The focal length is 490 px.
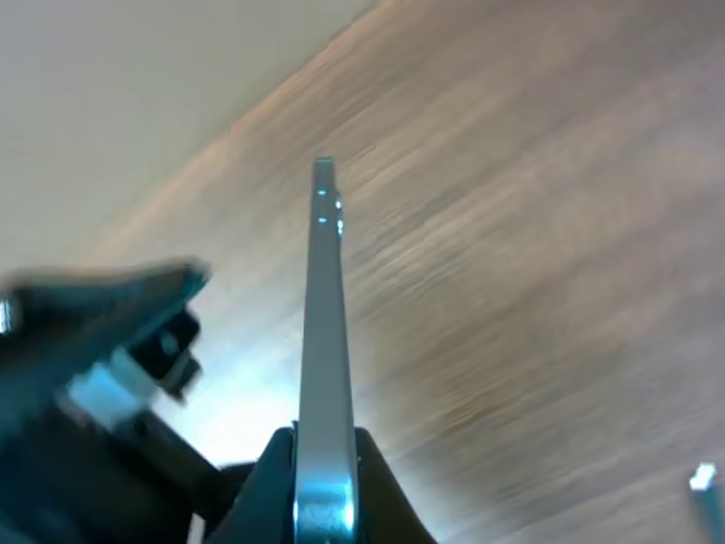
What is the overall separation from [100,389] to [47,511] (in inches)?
2.07

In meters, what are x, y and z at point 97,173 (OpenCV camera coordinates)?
(-0.290, -0.108, 0.512)

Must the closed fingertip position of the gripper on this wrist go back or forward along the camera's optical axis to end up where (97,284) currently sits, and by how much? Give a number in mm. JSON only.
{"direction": "forward", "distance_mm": 52}

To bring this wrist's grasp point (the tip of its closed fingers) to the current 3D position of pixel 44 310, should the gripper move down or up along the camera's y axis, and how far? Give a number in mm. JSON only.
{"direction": "up", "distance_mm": 22}

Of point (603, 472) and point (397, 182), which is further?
point (397, 182)

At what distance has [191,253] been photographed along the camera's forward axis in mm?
523

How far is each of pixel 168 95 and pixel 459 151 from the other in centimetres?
29.2

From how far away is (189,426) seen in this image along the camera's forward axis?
0.472m

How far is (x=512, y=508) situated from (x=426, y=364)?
11.5 centimetres

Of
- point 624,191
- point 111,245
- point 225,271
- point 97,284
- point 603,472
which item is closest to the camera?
point 97,284

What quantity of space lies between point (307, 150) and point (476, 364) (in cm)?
26.4

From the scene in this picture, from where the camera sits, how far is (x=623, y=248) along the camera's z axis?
0.360 metres

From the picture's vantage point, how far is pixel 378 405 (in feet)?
1.322

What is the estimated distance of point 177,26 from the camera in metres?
0.422

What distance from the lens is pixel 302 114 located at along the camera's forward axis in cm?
50.5

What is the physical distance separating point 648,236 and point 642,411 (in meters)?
0.119

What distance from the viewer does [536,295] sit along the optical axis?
14.78 inches

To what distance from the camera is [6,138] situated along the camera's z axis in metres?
0.429

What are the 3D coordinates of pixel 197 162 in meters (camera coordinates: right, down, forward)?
(-0.191, -0.126, 0.550)

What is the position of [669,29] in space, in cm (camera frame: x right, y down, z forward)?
(22.9, -18.2, 38.3)

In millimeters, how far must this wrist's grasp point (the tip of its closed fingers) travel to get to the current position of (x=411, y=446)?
311

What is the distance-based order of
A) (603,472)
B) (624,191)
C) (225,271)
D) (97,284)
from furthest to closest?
(225,271) → (624,191) → (603,472) → (97,284)

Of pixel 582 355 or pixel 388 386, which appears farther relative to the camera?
pixel 388 386

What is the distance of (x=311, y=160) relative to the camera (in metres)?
0.486

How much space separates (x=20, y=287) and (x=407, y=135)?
1.183 ft

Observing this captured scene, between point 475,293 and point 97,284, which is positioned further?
point 475,293

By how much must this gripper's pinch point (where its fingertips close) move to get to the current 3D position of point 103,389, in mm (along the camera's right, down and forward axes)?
(-95, 12, 93)
